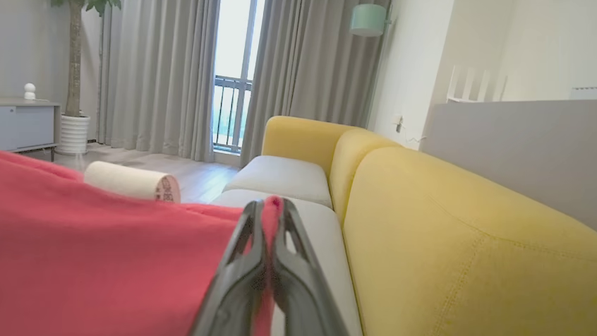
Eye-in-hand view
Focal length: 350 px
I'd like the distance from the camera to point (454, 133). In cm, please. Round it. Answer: 140 cm
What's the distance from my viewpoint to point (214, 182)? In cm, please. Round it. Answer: 302 cm
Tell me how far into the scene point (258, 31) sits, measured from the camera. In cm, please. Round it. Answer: 369 cm
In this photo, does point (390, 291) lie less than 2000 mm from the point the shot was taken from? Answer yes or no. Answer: yes
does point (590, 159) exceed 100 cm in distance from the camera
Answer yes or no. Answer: no
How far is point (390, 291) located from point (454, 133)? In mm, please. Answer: 905 mm
